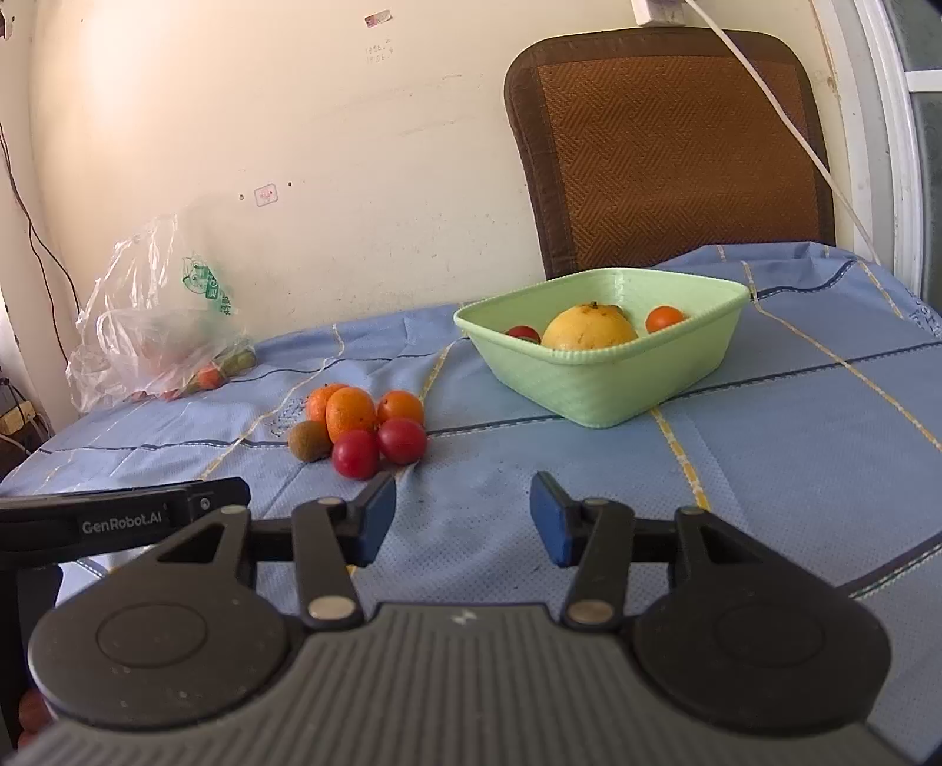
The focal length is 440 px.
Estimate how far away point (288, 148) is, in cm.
46.5
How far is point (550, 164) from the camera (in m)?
0.415
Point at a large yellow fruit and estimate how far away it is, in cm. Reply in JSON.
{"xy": [587, 325], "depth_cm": 24.0}
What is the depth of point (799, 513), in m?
0.140
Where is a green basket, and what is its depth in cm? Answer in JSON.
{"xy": [600, 386], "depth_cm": 21.9}
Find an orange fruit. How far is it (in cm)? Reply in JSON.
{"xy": [351, 410], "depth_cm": 26.4}
